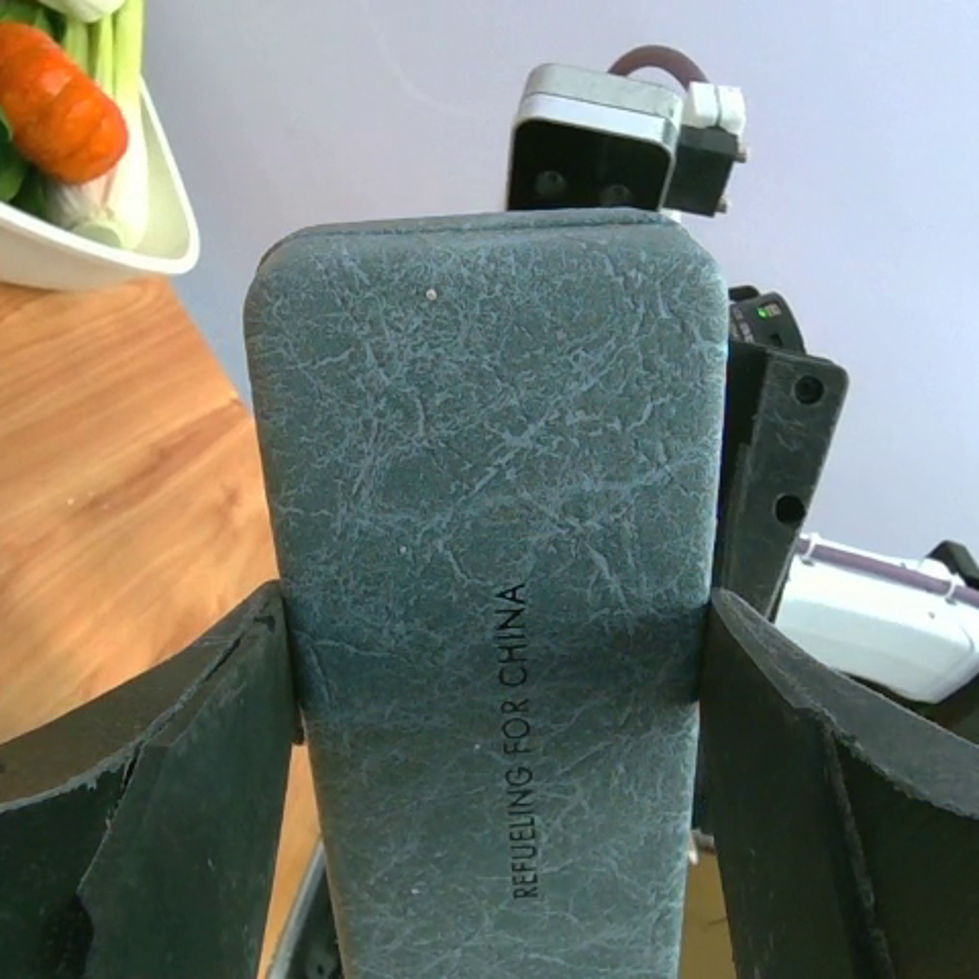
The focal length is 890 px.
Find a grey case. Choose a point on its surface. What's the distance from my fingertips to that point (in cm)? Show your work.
Where the fingertips would meet: pixel (501, 601), depth: about 14.9 cm
Grey case: pixel (490, 351), depth: about 11.6 cm
Forward = object depth - fingertip depth = 11.6 - 14.9 = -3.3 cm
Right of the fingertips: about -0.1 cm
Down from the fingertips: about -3.7 cm
Distance = sqrt(forward^2 + right^2 + down^2) = sqrt((-3.3)^2 + (-0.1)^2 + (-3.7)^2) = 5.0 cm
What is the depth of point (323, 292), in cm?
11.2
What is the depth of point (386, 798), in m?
0.142
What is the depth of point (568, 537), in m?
0.125
